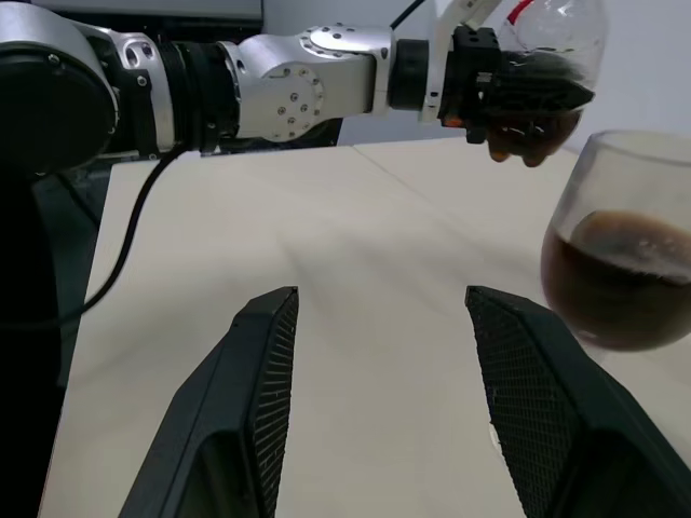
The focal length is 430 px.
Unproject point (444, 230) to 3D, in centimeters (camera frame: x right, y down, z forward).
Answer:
(12.3, -2.5, 50.0)

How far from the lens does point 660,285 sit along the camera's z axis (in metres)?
0.17

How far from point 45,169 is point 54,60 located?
5.7cm

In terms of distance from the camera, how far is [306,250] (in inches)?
17.63

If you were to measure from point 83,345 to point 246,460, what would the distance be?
0.32 m

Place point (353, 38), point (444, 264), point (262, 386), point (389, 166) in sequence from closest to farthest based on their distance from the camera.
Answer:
point (262, 386), point (353, 38), point (444, 264), point (389, 166)

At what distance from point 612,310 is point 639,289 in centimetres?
1.4

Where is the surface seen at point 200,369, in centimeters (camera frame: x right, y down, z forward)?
(-2.2, 1.9, 6.9)

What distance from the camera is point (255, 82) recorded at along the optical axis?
264 millimetres

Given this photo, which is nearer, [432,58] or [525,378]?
[525,378]

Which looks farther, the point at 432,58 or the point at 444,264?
the point at 444,264

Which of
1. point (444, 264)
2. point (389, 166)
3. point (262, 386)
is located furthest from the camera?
point (389, 166)

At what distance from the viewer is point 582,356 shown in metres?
0.07

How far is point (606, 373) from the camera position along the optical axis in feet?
0.22

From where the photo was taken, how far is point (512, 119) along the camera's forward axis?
0.30m

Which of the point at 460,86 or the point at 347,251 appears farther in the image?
the point at 347,251

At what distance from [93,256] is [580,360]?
0.45 metres

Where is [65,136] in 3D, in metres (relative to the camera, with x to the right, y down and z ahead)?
(-0.138, -0.058, 0.214)

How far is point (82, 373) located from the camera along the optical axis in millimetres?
295

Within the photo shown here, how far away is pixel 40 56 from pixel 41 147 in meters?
0.04

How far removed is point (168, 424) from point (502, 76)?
287 mm

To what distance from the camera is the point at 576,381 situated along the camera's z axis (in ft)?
0.21

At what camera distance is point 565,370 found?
0.07 meters
